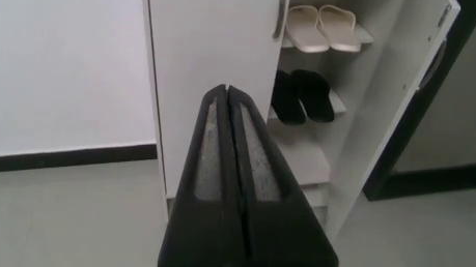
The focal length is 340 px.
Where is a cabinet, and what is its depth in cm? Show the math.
Position in the image: (212, 35)
Edges: (150, 79), (420, 79)
Apparent size = 420 - 150 = 270 px
Physical size ≈ 53.9 cm
Depth = focal length * physical size / apparent size = 340 * 53.9 / 270 = 67.9 cm
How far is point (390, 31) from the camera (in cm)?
72.6
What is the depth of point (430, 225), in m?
1.108
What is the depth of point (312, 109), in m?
0.920
